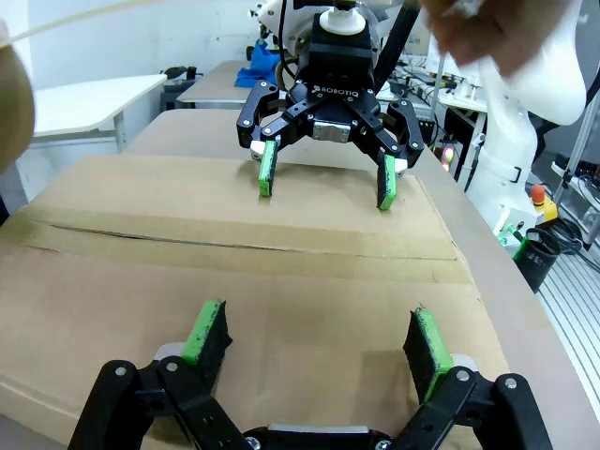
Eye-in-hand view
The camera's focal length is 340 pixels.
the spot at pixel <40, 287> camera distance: 16 cm
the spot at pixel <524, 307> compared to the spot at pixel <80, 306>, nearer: The spot at pixel <80, 306>
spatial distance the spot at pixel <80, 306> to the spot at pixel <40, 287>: 4 cm
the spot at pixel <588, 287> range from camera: 54 cm
